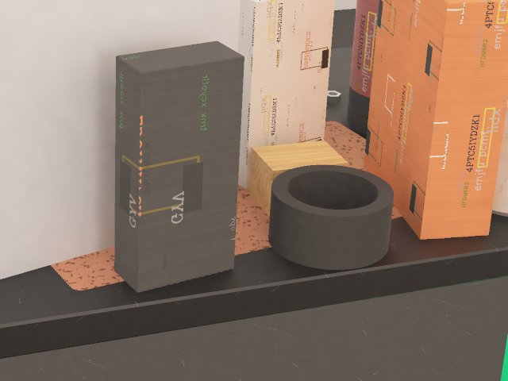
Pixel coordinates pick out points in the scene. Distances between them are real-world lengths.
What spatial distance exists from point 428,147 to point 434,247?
8.7 centimetres

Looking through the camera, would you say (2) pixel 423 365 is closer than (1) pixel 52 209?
No

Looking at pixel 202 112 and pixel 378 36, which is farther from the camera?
pixel 378 36

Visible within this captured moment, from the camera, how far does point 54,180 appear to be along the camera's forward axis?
3.330ft

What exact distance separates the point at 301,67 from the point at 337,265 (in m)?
0.208

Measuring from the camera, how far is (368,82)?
4.278 ft

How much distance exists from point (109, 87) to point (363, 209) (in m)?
0.224

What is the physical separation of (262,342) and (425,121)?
125.6 cm

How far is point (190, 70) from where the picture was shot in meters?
0.954

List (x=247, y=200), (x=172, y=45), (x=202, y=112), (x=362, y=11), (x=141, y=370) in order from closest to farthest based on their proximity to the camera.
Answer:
(x=202, y=112) → (x=172, y=45) → (x=247, y=200) → (x=362, y=11) → (x=141, y=370)

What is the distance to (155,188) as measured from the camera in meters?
0.979

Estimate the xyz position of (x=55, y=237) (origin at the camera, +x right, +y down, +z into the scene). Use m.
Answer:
(-0.157, 0.037, 1.036)

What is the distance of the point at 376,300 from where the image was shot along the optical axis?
245.2 centimetres

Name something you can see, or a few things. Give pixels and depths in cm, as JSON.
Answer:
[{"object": "box", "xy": [176, 163], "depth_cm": 98.0}]

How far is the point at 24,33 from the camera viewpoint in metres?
0.950

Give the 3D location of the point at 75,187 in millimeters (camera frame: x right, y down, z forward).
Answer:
(-141, -2, 1030)

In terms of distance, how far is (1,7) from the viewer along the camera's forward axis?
3.053ft

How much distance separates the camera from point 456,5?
103.0cm
